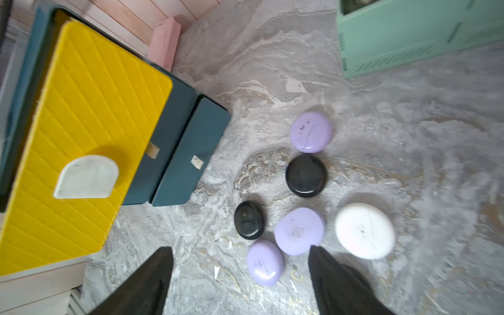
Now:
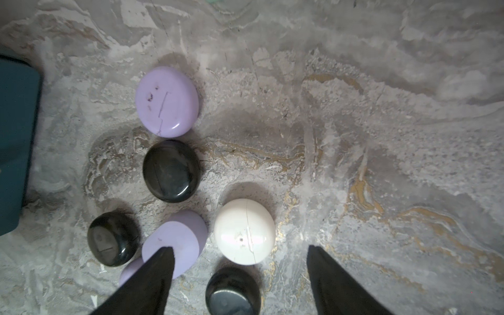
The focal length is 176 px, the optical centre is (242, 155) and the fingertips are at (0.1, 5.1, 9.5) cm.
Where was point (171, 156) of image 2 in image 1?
[309, 163]
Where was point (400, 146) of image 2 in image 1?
out of view
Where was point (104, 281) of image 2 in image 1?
[228, 256]
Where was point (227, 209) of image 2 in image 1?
[350, 207]
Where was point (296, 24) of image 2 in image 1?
[414, 86]
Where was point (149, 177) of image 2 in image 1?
[291, 176]
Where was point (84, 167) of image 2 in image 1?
[239, 170]
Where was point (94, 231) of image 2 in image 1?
[242, 208]
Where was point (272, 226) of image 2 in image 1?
[392, 231]
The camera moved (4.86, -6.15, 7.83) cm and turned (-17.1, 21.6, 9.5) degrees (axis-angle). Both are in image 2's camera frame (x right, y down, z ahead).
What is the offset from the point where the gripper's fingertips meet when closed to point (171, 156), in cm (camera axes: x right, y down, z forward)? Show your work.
Same point in image 1: (309, 163)
Lens distortion: small
Corrected for the turn = (309, 163) rotated by (17.1, -21.6, -9.5) degrees = (237, 105)
Disparity in x = 237 - 171 = 66 px
Pixels from centre = 237 - 242 = -5 px
Depth = (focal length × move right - pixels from centre × move ahead) / disparity = (176 × 4.86 - (-5) × 7.83) / 66 = (855.36 - (-39.15)) / 66 = 894.51 / 66 = 13.6 cm
Right of the camera = (x - centre x) × depth / focal length = (171 - 242) × 13.6 / 176 = -5.5 cm
Down from the camera = (y - centre y) × depth / focal length = (156 - 155) × 13.6 / 176 = 0.1 cm
From the fingertips = (right, down, depth) - fingertips = (-5.5, 0.1, 13.6) - (0.1, 5.1, 9.5) = (-5.6, -5.0, 4.1) cm
Is that point where the fingertips would close? no
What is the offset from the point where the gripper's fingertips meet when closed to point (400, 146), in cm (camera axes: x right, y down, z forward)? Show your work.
Same point in image 1: out of view, so can't triangulate
Depth ≈ 11.8 cm
Right of the camera = (x - centre x) × depth / focal length = (400 - 242) × 11.8 / 176 = 10.6 cm
Down from the camera = (y - centre y) × depth / focal length = (146 - 155) × 11.8 / 176 = -0.6 cm
From the fingertips = (right, down, depth) - fingertips = (10.6, -0.6, 11.8) - (0.1, 5.1, 9.5) = (10.5, -5.7, 2.3) cm
Is that point where the fingertips would close? no
